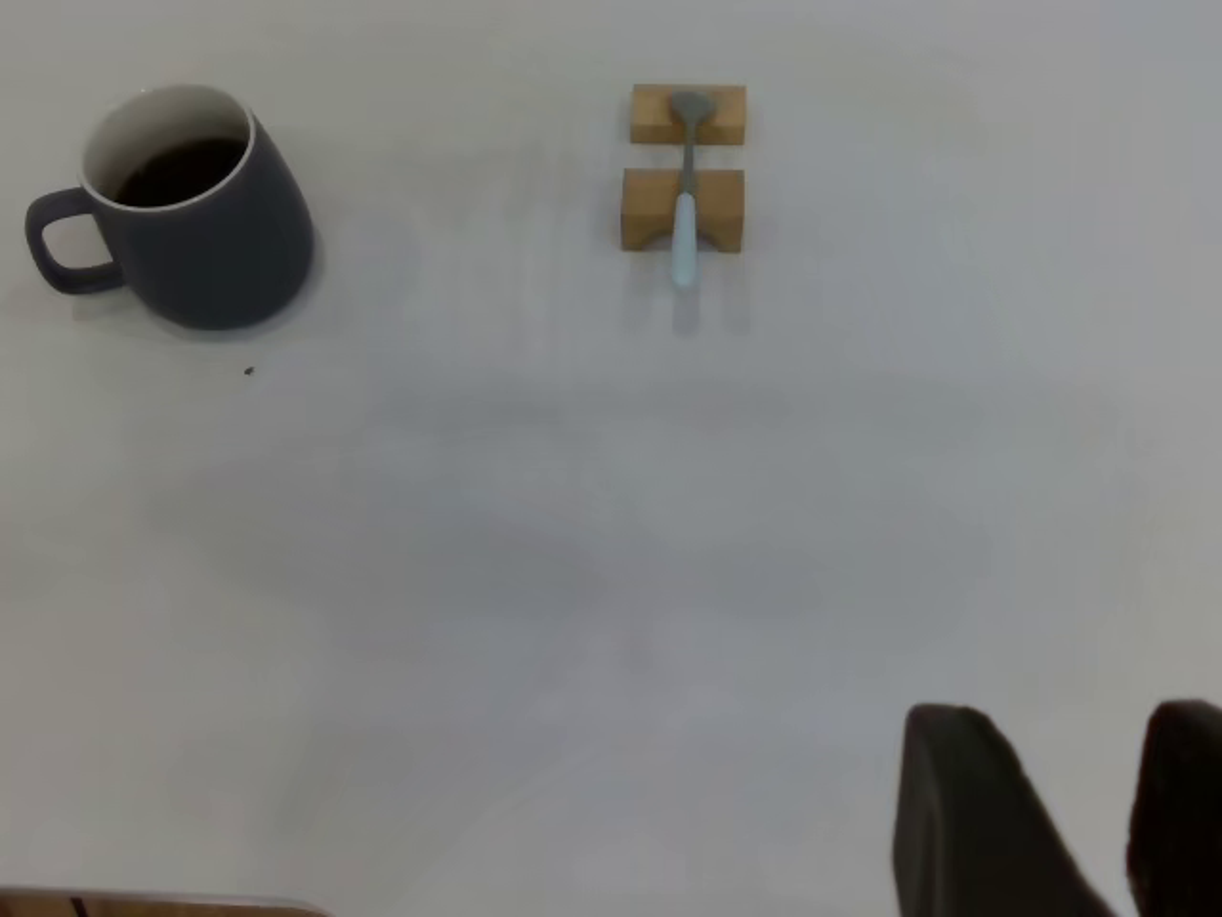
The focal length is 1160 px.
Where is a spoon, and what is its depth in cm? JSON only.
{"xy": [694, 106], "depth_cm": 61.4}
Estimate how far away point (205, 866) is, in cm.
46.2
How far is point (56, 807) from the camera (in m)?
0.473
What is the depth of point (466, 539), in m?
0.525
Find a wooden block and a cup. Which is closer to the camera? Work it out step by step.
Wooden block: at (655, 125), depth ≈ 61.5 cm
Cup: at (214, 258), depth ≈ 52.5 cm
Depths: 52.5 < 61.5
Closer to the camera: cup
